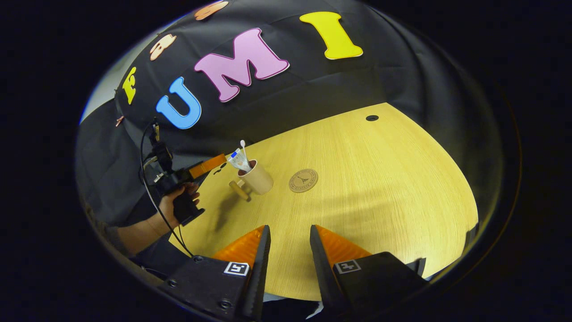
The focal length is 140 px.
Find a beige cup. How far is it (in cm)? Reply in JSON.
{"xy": [259, 180], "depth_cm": 41.3}
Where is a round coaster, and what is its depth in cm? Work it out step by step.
Pixel: (304, 179)
Edge pixels: (289, 187), (317, 173)
Apparent size = √((317 - 289)² + (187 - 173)²) = 31 px
Real size ≈ 8.8 cm
Distance = focal length × real size / apparent size = 140 × 8.8 / 31 = 39.7 cm
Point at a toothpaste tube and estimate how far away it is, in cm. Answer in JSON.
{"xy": [237, 159], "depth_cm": 37.5}
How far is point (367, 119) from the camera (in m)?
0.469
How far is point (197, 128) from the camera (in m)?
0.714
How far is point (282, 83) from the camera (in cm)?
51.3
